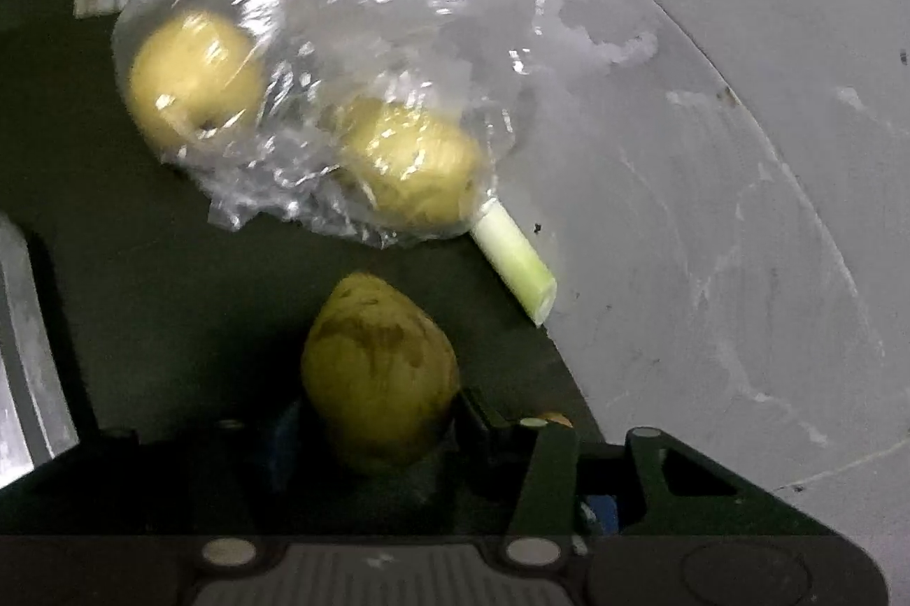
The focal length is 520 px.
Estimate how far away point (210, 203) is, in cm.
20.7
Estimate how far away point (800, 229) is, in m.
0.133
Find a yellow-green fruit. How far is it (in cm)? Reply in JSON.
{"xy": [378, 367], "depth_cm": 14.3}
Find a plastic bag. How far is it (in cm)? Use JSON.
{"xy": [328, 54], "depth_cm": 17.1}
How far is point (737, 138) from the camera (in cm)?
14.5
